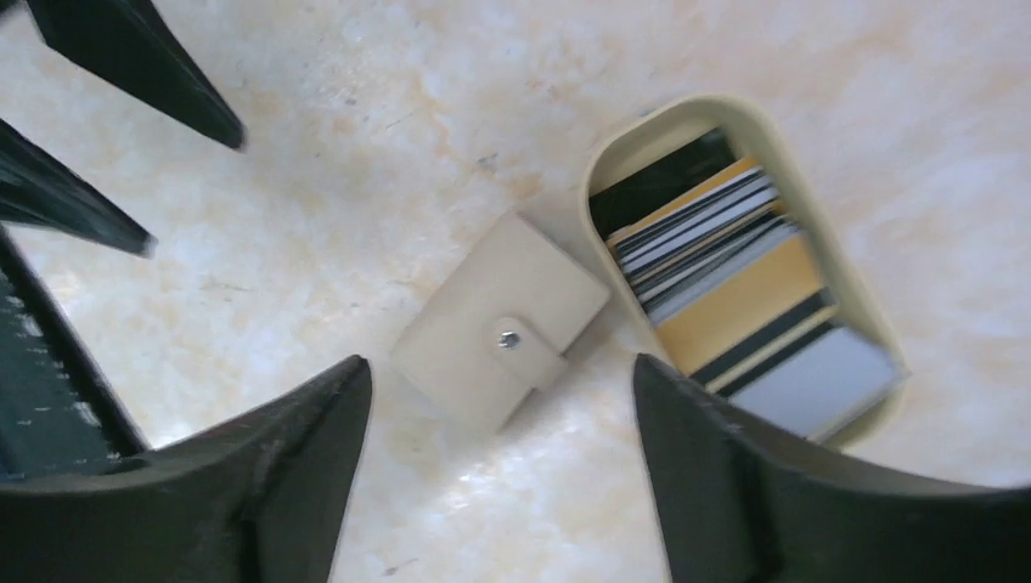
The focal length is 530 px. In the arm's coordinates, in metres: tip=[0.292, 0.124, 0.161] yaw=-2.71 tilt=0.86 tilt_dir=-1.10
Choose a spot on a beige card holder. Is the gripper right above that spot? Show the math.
Beige card holder: at (517, 303)
Going straight down, the gripper lands at: (517, 333)
Offset right in the picture ≈ -0.001 m
Offset up in the picture ≈ 0.016 m
Picture right, in the arm's axes = (cos(yaw), sin(yaw)) = (cos(-2.71), sin(-2.71)) = (-0.908, -0.418)
Picture up, in the arm's axes = (-sin(yaw), cos(yaw)) = (0.418, -0.908)
Move = offset right × picture right + offset up × picture up = -0.001 × (-0.908, -0.418) + 0.016 × (0.418, -0.908) = (0.008, -0.014) m
Target = tip + move = (0.292, 0.124) + (0.008, -0.014) = (0.300, 0.110) m
Length of the move = √(0.008² + (-0.014)²) = 0.016 m
Lined up (within 0.02 m)? 0.016 < 0.02, so yes
